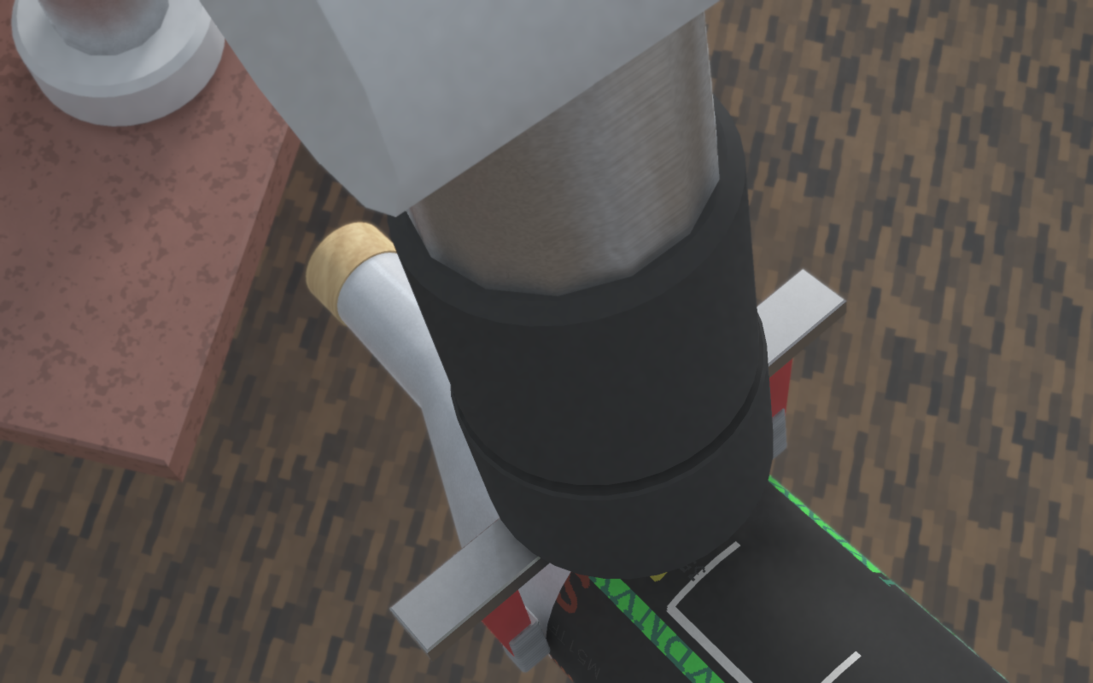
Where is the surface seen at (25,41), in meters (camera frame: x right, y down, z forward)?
(-0.252, -0.145, 0.682)

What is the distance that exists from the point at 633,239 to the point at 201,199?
496 mm

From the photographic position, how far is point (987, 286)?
1.420 m

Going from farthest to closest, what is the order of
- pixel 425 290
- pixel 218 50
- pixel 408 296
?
pixel 218 50, pixel 408 296, pixel 425 290

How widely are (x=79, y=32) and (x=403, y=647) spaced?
2.513 ft

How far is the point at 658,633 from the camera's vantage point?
0.337 meters

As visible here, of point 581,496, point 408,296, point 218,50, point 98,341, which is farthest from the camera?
point 218,50

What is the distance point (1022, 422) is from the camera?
1.367 metres

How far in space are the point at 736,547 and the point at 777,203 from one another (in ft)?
3.766

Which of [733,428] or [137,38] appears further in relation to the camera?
[137,38]

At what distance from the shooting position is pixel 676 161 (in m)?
0.225

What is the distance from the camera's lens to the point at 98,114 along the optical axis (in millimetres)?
691

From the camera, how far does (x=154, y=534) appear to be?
4.373ft

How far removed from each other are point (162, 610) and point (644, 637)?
105.4 centimetres

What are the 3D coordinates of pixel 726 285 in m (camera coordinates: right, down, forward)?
(0.032, -0.010, 0.253)

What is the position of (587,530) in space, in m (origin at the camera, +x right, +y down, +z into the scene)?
(0.009, 0.040, 0.297)

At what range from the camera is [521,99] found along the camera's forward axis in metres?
0.183

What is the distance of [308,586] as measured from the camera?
131.3cm

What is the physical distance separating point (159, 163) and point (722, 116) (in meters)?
0.496

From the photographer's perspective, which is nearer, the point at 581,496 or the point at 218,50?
the point at 581,496

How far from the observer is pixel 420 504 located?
1.342 meters

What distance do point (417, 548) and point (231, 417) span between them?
22.6cm

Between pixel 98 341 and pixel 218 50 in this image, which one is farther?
pixel 218 50
